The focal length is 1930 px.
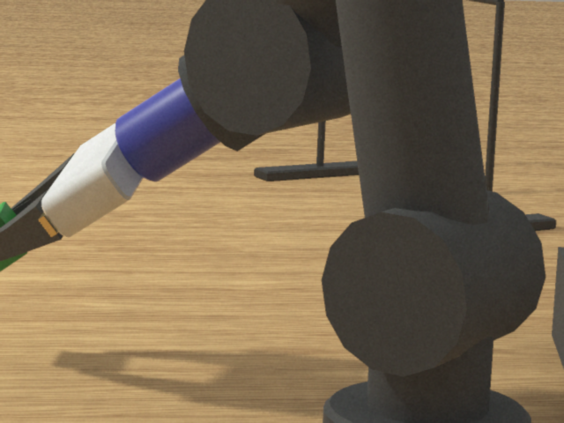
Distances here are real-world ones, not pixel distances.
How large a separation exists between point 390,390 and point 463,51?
22.2 centimetres

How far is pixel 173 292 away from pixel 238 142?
34.2 cm

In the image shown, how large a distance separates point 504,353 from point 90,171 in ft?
1.265

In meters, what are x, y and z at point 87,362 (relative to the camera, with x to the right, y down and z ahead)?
(-0.147, 0.114, 1.462)

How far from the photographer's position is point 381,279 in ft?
3.973

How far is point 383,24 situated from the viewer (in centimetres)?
120.3

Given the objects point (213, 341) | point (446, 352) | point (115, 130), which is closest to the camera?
point (446, 352)

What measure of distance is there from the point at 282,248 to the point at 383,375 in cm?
63.5

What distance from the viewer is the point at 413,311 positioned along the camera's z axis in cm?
120.2

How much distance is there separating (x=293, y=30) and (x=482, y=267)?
217mm

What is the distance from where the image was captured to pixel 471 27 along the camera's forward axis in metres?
3.903

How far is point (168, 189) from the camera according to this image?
2.134 metres

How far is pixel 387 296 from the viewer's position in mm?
1210

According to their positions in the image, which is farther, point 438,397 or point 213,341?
point 213,341

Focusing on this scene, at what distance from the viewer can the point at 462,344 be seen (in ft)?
3.940

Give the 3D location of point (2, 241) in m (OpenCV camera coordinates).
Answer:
(-0.205, 0.022, 1.412)

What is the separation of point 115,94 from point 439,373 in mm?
1637

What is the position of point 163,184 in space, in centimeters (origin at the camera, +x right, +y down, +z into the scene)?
(-13.2, -3.0, 215.8)

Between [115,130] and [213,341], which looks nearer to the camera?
[115,130]

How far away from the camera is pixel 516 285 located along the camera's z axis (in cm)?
123.8

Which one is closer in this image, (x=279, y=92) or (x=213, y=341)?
(x=279, y=92)

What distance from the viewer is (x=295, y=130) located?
255.8 cm

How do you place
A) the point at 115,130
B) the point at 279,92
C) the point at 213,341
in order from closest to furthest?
the point at 279,92 → the point at 115,130 → the point at 213,341
